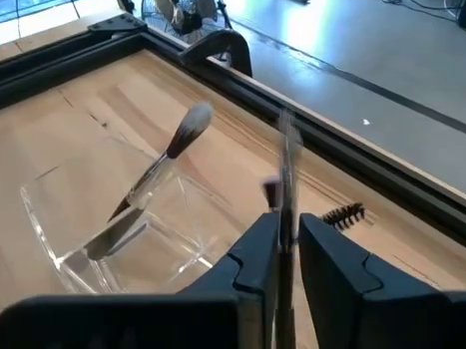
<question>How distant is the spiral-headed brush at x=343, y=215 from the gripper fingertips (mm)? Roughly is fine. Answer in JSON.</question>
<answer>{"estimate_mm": 136}</answer>
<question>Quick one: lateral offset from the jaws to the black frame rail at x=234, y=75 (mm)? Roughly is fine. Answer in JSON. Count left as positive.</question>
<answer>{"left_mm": 39}</answer>
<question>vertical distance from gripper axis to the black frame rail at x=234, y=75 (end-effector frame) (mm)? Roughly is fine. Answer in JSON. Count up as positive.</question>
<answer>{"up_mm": 29}</answer>
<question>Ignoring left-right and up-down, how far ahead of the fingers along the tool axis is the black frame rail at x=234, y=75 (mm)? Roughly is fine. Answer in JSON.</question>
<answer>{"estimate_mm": 264}</answer>
